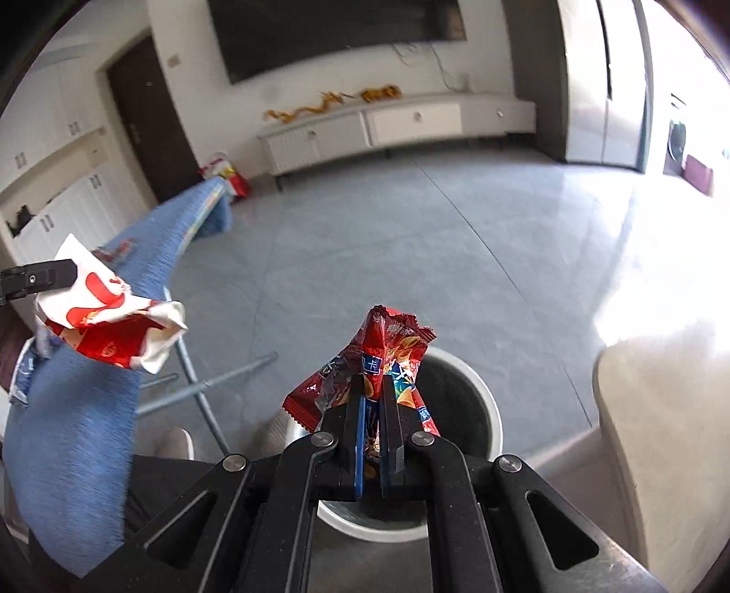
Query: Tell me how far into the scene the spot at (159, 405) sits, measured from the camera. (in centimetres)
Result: 26.5
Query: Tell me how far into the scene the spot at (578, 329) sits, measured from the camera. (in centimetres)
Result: 58.7
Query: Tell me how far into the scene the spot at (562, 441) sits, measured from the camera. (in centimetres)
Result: 42.6
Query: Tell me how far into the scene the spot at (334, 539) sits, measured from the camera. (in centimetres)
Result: 39.2
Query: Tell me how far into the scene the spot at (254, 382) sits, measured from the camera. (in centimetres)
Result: 67.6
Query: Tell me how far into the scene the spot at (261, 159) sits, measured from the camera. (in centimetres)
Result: 166.8
